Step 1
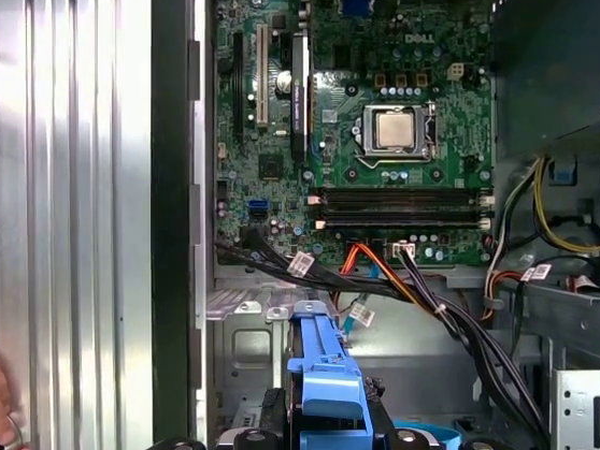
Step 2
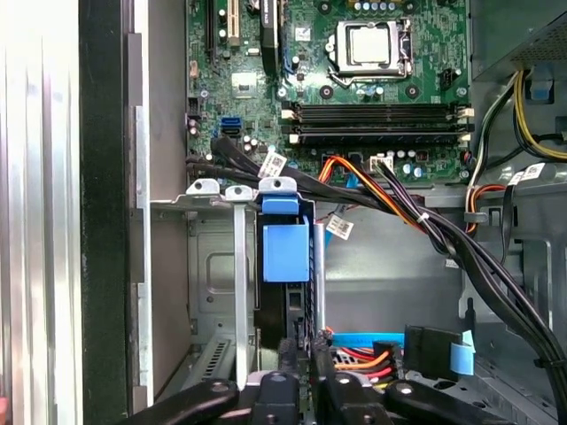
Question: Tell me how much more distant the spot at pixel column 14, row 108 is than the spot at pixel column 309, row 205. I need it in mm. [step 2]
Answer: How much farther the spot at pixel column 14, row 108 is than the spot at pixel column 309, row 205 from the camera: 144 mm.

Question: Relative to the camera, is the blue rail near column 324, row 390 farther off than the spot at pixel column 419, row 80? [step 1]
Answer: no

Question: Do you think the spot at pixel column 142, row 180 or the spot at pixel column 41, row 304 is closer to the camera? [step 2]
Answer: Between the spot at pixel column 142, row 180 and the spot at pixel column 41, row 304, the one that comes first in depth is the spot at pixel column 142, row 180.

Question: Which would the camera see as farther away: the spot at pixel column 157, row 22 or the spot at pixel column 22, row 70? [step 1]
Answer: Given the spot at pixel column 157, row 22 and the spot at pixel column 22, row 70, the farther one from the lens is the spot at pixel column 22, row 70.

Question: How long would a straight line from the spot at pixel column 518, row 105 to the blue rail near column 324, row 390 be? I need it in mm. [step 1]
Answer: A straight line from the spot at pixel column 518, row 105 to the blue rail near column 324, row 390 would be 325 mm long.

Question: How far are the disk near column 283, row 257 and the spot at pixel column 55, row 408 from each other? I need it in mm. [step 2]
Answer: A straight line from the disk near column 283, row 257 to the spot at pixel column 55, row 408 would be 302 mm long.

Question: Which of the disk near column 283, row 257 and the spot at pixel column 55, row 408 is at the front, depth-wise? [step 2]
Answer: Comparing the disk near column 283, row 257 with the spot at pixel column 55, row 408, the nearer to the camera is the disk near column 283, row 257.

